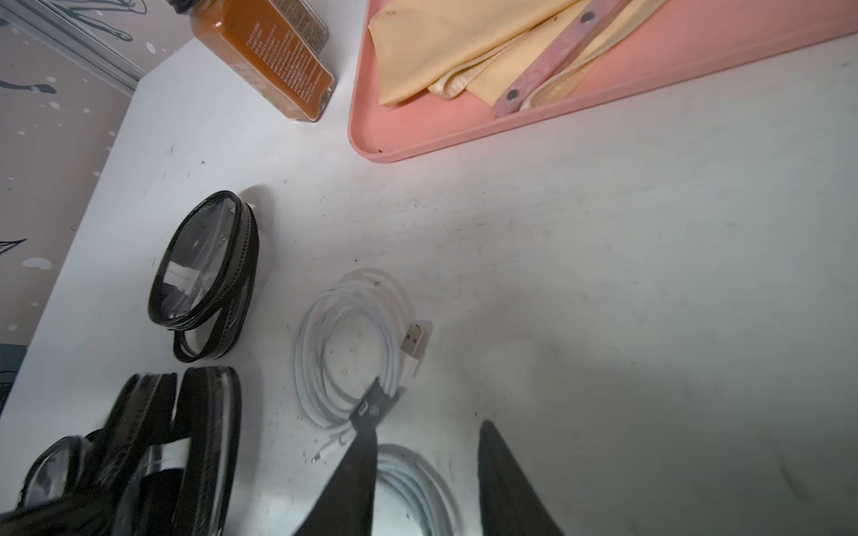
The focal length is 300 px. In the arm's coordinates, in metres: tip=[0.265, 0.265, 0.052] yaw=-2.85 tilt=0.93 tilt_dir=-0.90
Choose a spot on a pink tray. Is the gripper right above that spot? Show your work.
Pink tray: pixel (698, 38)
Spot straight below the gripper: (470, 425)
Error right in the image ≈ 0.114 m
Error up in the image ≈ 0.146 m
Image right, in the arm's axes = (cos(yaw), sin(yaw)) = (cos(-2.85), sin(-2.85)) = (-0.958, -0.287)
Image up, in the arm's axes = (-sin(yaw), cos(yaw)) = (0.287, -0.958)
Move = error right × image right + error up × image up = 0.114 × (-0.958, -0.287) + 0.146 × (0.287, -0.958) = (-0.067, -0.173) m
Target = tip + move = (0.265, 0.265) + (-0.067, -0.173) = (0.198, 0.092) m
Length of the move = √((-0.067)² + (-0.173)²) = 0.186 m
Lined up (within 0.02 m)? 0.186 ≥ 0.02, so no
